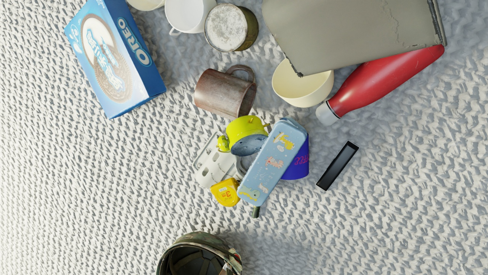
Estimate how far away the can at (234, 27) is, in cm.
69.5
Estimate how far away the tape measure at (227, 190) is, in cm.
76.8
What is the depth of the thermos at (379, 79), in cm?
63.6
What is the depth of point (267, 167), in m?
0.658
